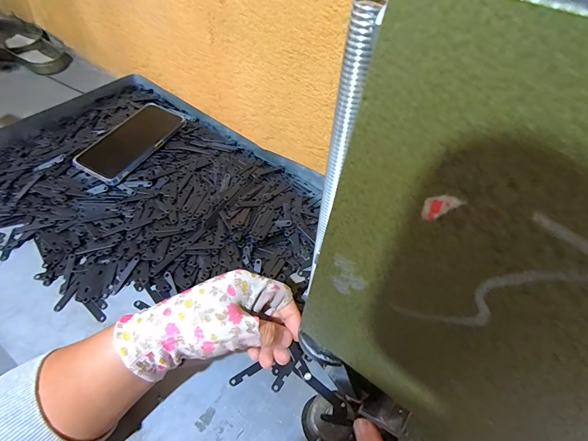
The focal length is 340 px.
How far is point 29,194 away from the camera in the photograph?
44.3 cm

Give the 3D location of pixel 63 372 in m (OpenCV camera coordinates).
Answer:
(-0.175, 0.116, 0.246)

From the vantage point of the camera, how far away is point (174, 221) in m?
0.429

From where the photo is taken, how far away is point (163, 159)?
493 mm

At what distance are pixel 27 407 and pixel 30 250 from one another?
9.26 inches

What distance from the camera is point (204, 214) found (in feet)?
1.439

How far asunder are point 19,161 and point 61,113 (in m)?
0.113

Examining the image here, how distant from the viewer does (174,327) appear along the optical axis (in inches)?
10.13

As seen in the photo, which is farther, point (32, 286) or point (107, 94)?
point (107, 94)

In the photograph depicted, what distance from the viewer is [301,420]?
31.4 cm

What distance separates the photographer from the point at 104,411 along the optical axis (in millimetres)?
254

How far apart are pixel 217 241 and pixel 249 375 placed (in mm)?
161

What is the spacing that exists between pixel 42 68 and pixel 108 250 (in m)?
2.387

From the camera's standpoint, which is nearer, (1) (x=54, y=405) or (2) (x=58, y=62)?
(1) (x=54, y=405)

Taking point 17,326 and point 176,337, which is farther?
point 17,326

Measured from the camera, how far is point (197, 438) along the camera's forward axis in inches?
11.71

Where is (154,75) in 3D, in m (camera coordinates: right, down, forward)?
(-0.799, -0.824, 1.890)

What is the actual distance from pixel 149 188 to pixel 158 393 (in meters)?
0.269

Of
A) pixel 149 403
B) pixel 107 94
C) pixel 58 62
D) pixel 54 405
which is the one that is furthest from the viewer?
pixel 58 62

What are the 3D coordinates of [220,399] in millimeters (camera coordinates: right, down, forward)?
(-72, 174, 320)

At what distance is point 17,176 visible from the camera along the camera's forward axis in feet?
1.506

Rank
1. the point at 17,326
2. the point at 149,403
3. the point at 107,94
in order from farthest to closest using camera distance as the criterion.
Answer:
the point at 107,94 > the point at 17,326 > the point at 149,403

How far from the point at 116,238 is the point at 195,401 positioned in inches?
8.72
